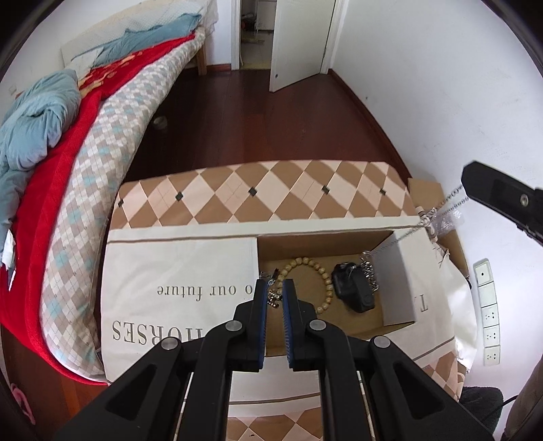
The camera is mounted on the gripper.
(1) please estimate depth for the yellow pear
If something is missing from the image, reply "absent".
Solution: absent
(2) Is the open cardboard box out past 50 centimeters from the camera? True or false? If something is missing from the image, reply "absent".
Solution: false
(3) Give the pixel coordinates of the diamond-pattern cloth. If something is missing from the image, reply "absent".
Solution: (x=272, y=189)
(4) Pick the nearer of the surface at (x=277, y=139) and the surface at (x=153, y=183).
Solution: the surface at (x=153, y=183)
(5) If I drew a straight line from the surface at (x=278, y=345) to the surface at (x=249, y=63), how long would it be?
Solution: 230.4 centimeters
